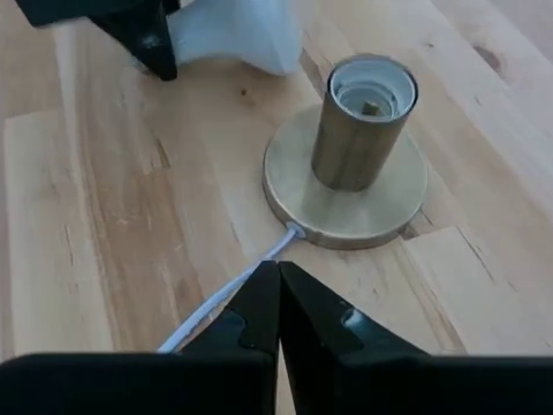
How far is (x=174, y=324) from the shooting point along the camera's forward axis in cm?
19.1

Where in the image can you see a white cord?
[214, 300]

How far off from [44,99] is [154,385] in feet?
0.956

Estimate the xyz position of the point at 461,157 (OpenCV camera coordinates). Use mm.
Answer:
(117, -32, 248)

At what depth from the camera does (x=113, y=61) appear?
27.7 cm

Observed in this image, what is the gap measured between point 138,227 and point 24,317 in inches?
3.02

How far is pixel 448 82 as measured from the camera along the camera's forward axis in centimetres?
27.9

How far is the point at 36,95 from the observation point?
0.259m

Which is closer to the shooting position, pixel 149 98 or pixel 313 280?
pixel 313 280

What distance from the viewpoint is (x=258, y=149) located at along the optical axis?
0.245 m

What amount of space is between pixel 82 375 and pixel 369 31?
32.4cm

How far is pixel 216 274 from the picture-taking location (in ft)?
0.670

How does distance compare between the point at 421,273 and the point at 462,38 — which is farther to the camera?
the point at 462,38

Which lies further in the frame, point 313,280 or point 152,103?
point 152,103

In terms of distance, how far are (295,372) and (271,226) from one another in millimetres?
138

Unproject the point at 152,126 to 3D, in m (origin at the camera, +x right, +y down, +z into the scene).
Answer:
(-0.086, -0.056, 0.250)

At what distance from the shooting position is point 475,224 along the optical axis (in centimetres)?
22.7

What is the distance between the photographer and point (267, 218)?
22.2 cm
